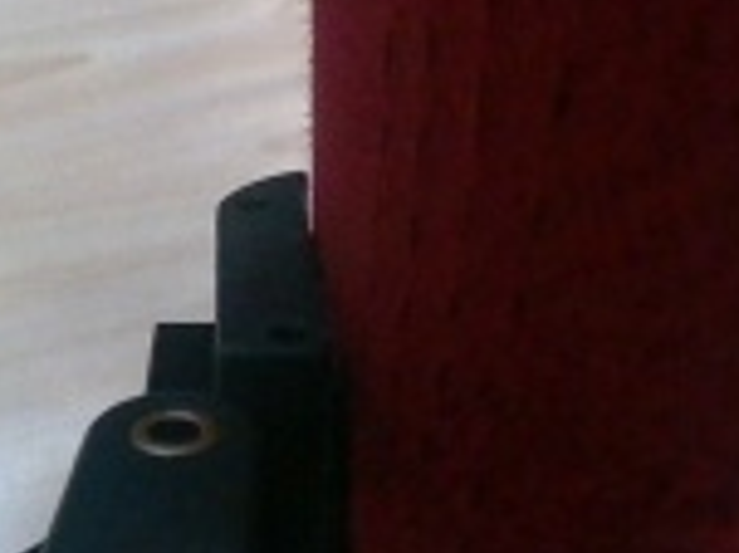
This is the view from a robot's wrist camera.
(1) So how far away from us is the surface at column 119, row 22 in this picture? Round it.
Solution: About 32 centimeters.
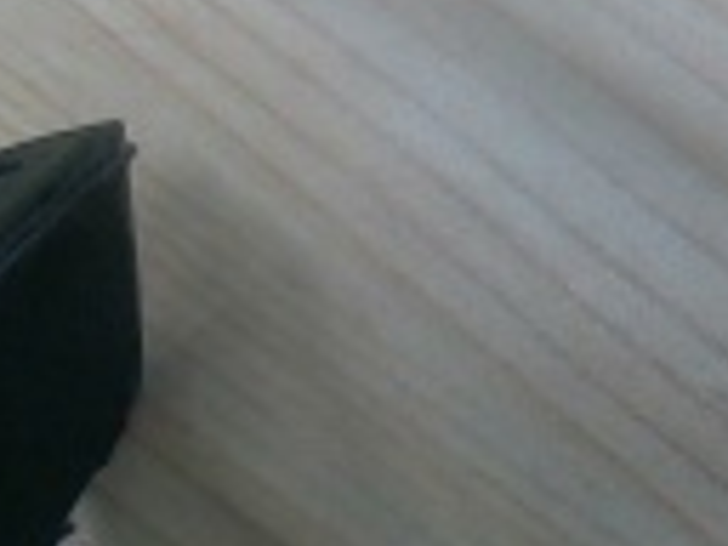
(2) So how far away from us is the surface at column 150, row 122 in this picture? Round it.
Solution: About 12 centimeters.
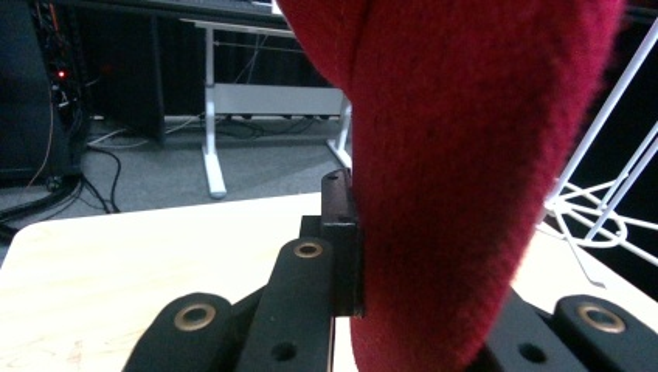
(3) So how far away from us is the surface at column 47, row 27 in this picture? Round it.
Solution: About 140 centimeters.
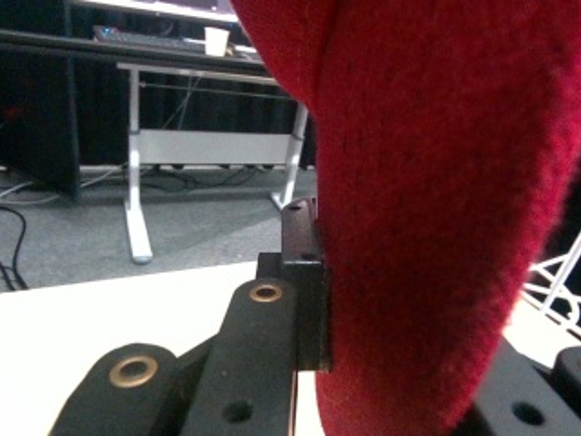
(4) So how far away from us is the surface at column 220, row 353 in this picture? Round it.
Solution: About 6 centimeters.
